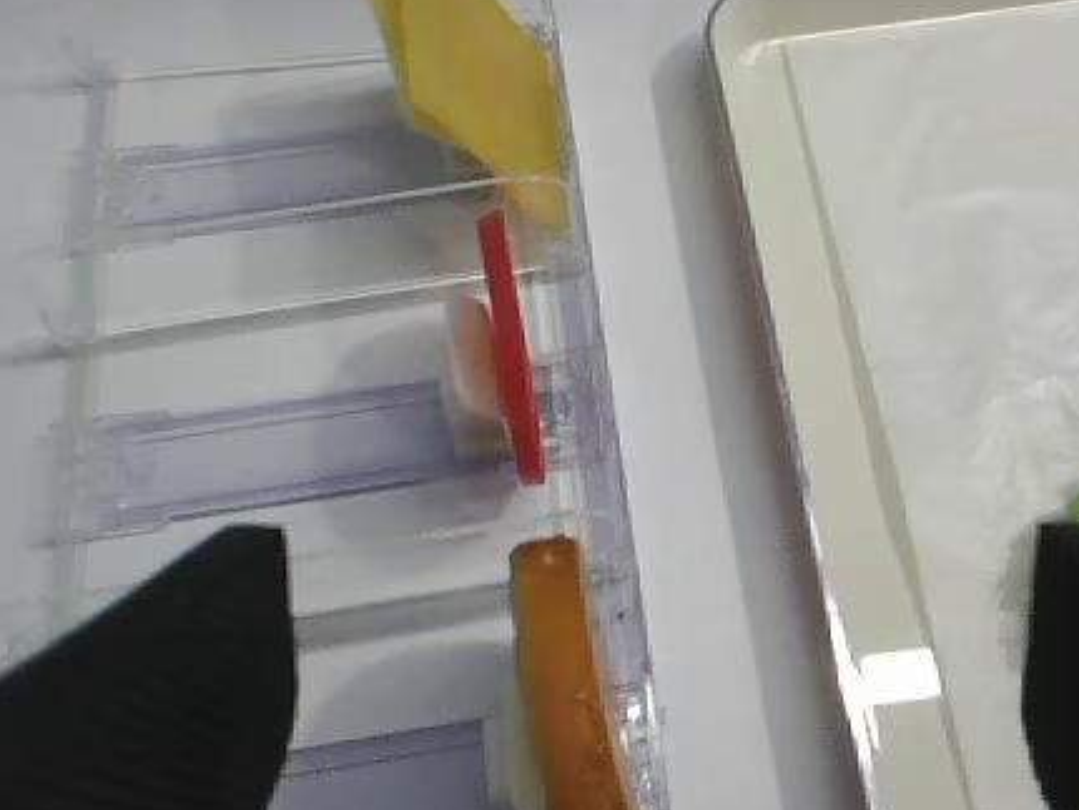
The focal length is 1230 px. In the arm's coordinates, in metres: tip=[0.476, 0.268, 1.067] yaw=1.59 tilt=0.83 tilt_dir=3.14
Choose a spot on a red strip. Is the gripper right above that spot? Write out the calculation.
Red strip: at (513, 364)
Going straight down, the gripper lands at: (641, 787)
Error right in the image ≈ -0.037 m
Error up in the image ≈ 0.119 m
Image right, in the arm's axes = (cos(yaw), sin(yaw)) = (cos(1.59), sin(1.59)) = (-0.019, 1.000)
Image up, in the arm's axes = (-sin(yaw), cos(yaw)) = (-1.000, -0.019)
Move = error right × image right + error up × image up = -0.037 × (-0.019, 1.000) + 0.119 × (-1.000, -0.019) = (-0.118, -0.039) m
Target = tip + move = (0.476, 0.268) + (-0.118, -0.039) = (0.358, 0.229) m
Length of the move = √((-0.118)² + (-0.039)²) = 0.124 m
Lined up (within 0.02 m)? 0.124 ≥ 0.02, so no
